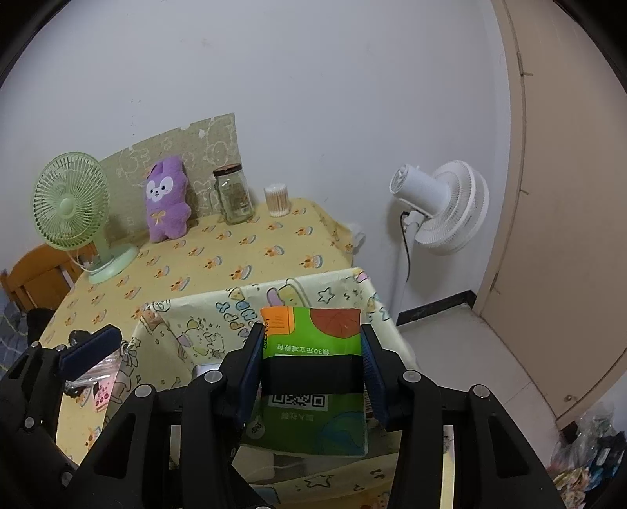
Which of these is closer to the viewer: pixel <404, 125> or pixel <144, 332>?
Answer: Pixel <144, 332>
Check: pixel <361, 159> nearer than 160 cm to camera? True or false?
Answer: True
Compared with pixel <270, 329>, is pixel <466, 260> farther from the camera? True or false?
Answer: True
